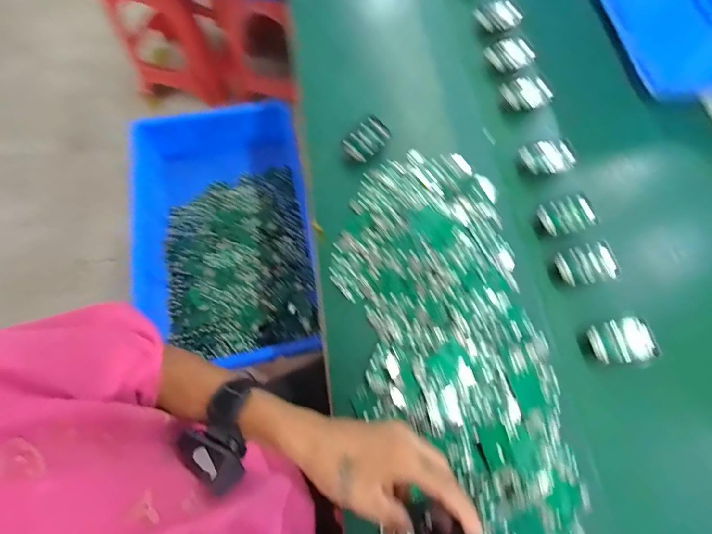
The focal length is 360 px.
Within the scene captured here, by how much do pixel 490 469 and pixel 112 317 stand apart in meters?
0.422

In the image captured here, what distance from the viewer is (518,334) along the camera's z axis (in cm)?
44.1

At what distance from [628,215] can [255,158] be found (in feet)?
3.216

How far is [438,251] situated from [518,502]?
29.5 centimetres

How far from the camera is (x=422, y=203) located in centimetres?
52.2

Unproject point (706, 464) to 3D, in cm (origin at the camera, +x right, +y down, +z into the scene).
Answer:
(78.6, 44.1, 79.7)

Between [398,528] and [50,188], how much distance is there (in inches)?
66.40

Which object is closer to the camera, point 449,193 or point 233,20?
point 449,193

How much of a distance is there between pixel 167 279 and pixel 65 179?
0.934 meters

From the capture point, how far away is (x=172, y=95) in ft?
5.123

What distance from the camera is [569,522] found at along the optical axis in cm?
38.6

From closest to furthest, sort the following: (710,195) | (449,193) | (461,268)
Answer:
(461,268)
(449,193)
(710,195)

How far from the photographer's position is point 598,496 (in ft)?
3.125

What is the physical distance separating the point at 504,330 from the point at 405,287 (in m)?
0.134

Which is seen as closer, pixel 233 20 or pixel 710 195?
pixel 710 195

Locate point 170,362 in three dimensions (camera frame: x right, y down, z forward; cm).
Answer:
(-19.5, 9.9, 37.2)

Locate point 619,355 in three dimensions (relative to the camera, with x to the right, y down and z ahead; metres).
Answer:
(0.329, 0.110, 0.444)

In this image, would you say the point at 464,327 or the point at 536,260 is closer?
the point at 464,327

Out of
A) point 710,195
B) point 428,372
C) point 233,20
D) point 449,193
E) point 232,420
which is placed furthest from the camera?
point 233,20

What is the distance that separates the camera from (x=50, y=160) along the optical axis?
1339 mm

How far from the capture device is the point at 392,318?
1.538 feet

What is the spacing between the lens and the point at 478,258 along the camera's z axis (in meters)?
0.479

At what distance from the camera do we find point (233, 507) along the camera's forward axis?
33.1 cm
